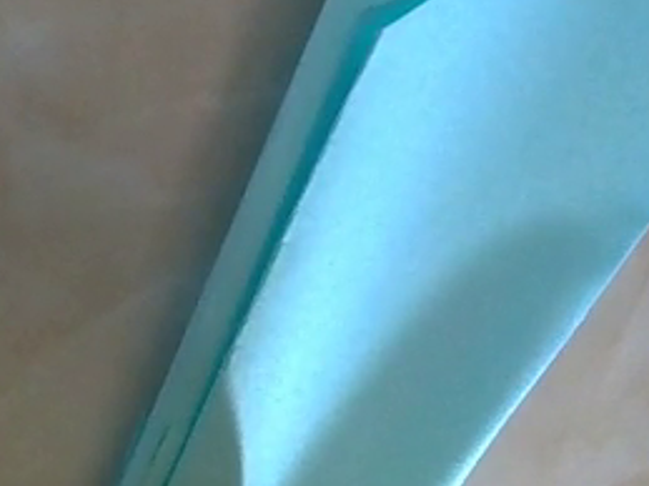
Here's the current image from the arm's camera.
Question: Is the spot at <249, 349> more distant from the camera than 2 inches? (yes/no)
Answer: Yes

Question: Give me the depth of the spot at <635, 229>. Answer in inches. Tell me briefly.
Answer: Maybe 4.8 inches.

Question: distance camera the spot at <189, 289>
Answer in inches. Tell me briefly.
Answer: 3.4 inches.

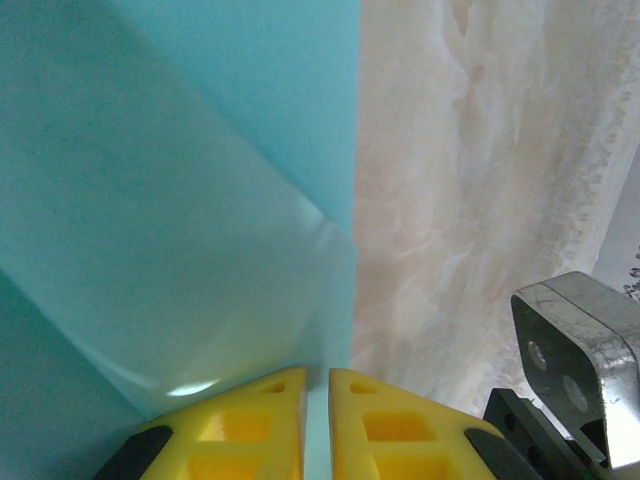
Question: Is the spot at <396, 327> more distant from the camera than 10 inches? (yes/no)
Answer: No

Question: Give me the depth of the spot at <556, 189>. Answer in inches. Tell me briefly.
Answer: Maybe 9.2 inches.

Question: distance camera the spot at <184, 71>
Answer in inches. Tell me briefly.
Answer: 2.1 inches.

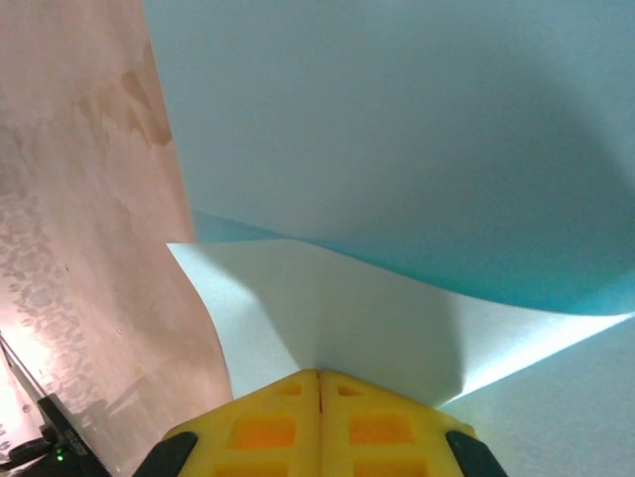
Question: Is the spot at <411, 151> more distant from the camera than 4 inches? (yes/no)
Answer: No

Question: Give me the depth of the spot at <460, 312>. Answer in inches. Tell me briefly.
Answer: Maybe 2.5 inches.

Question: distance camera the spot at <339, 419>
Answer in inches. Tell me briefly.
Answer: 2.7 inches.

